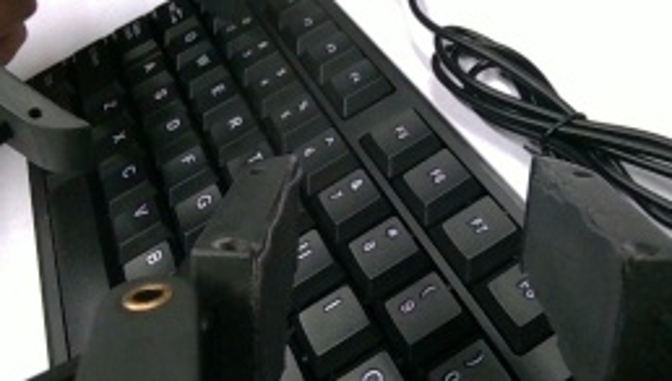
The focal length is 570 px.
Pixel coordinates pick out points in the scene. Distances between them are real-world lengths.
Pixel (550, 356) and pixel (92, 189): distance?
15 centimetres.

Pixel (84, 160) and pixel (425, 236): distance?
9 centimetres.

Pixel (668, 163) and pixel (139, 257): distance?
15 centimetres.

